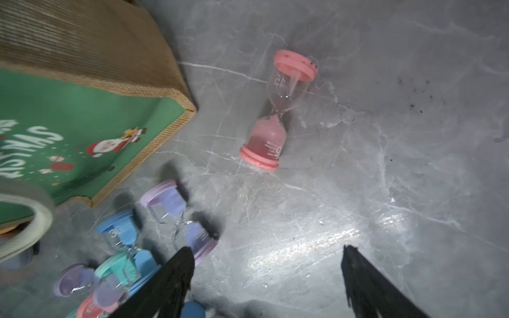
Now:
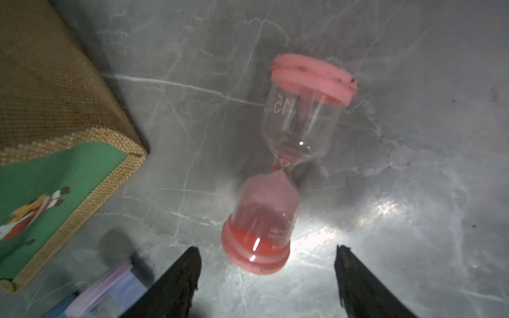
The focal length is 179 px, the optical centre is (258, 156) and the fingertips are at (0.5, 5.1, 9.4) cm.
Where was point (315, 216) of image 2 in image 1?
[296, 154]
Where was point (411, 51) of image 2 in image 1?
[355, 53]
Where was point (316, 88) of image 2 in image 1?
[294, 67]
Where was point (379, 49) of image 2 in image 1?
[337, 52]
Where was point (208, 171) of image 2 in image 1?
[233, 123]
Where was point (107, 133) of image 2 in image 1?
[177, 93]
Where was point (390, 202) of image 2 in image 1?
[342, 144]
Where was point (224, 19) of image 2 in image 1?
[251, 32]
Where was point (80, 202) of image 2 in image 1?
[149, 142]
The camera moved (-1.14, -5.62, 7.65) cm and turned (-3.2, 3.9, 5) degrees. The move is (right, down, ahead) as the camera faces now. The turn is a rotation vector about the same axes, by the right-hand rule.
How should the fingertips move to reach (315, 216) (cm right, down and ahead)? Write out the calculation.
Same point in image 1: (296, 154)
Lens distortion: small
Without the rotation = (296, 154) rotated by (3.2, -3.9, -5) degrees = (283, 141)
Shift in y = 141 − 216 = -75 px
Pixels from centre = 141 − 156 = -15 px
Depth = (focal length × move down − pixels from centre × move ahead) / shift = (179 × (-5.62) − (-15) × 7.65) / (-75) = (-1005.98 − (-114.75)) / (-75) = -891.23 / (-75) = 11.9 cm
Right of the camera ≈ 3.7 cm
Down from the camera ≈ 3.8 cm
From the fingertips = (right, down, depth) − fingertips = (3.7, 3.8, 11.9) − (0.5, 5.1, 9.4) = (3.2, -1.3, 2.5) cm
Between the fingers? no
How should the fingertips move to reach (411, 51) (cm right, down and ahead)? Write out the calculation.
Same point in image 1: (355, 53)
Lens distortion: small
Without the rotation = (355, 53) rotated by (3.2, -3.9, -5) degrees = (333, 35)
Shift in x = 333 − 411 = -78 px
Pixels from centre = 333 − 258 = 75 px
Depth = (focal length × move right − pixels from centre × move ahead) / shift = (179 × (-1.14) − 75 × 7.65) / (-78) = (-204.06 − 573.75) / (-78) = -777.81 / (-78) = 10.0 cm
Right of the camera ≈ 8.6 cm
Down from the camera ≈ -5.5 cm
From the fingertips = (right, down, depth) − fingertips = (8.6, -5.5, 10.0) − (0.5, 5.1, 9.4) = (8.1, -10.6, 0.6) cm
Between the fingers? no
